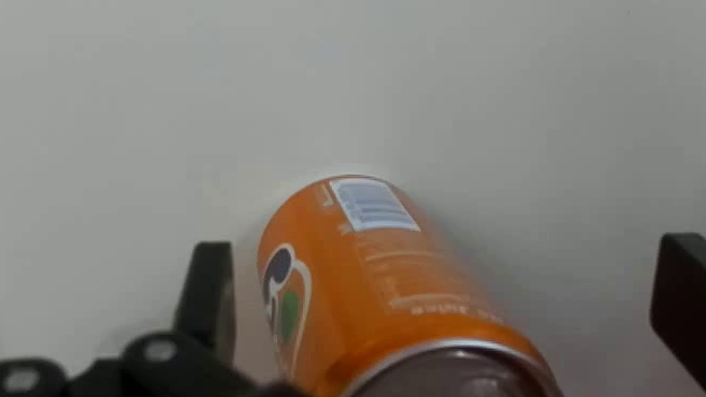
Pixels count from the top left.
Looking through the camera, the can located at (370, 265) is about 7.4 inches away.
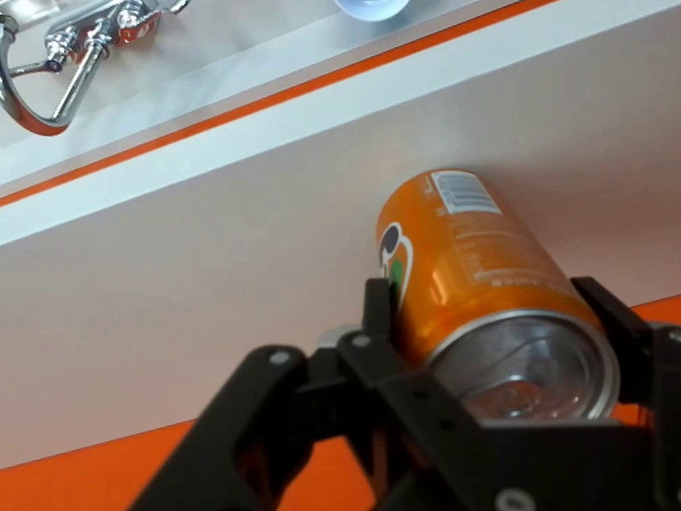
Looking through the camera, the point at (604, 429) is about 3.5 inches away.
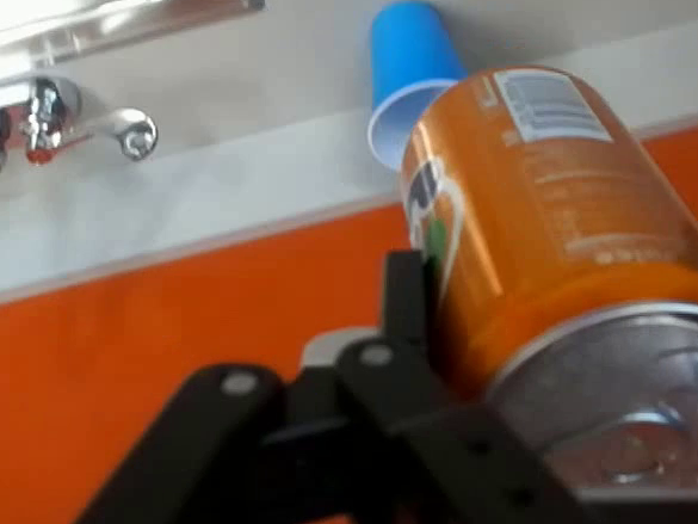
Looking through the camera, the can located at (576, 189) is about 5.8 inches away.
